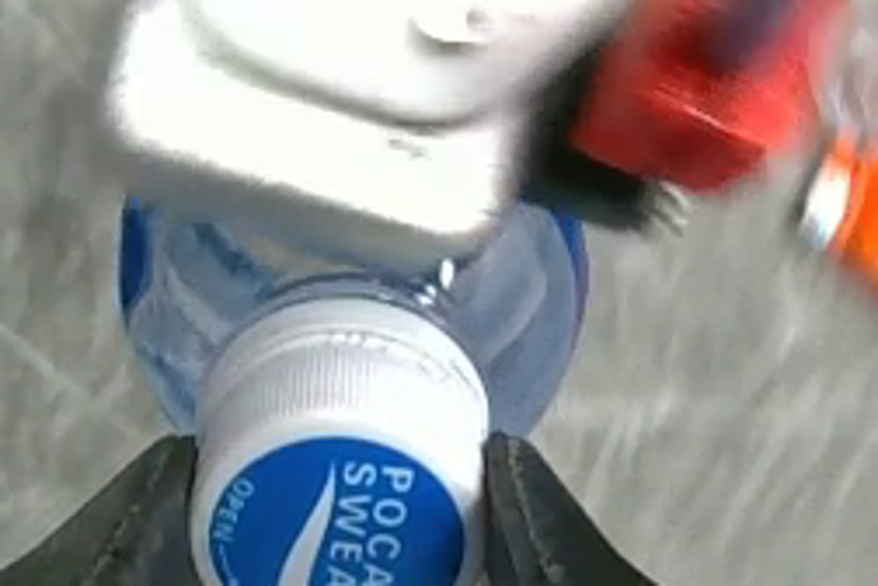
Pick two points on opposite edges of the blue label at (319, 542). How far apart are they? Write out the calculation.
True size ≈ 2.5 cm
Edges: (210, 542), (461, 542)
Size in pixels = 461 - 210 = 251 px
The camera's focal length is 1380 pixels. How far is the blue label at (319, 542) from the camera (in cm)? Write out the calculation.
Distance = focal length × true size / size in pixels = 1380 × 2.5 / 251 = 13.7 cm
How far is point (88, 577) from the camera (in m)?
0.10
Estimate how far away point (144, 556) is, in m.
0.11
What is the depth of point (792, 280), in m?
0.60
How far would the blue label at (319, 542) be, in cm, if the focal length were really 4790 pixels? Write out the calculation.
Distance = focal length × true size / size in pixels = 4790 × 2.5 / 251 = 47.7 cm
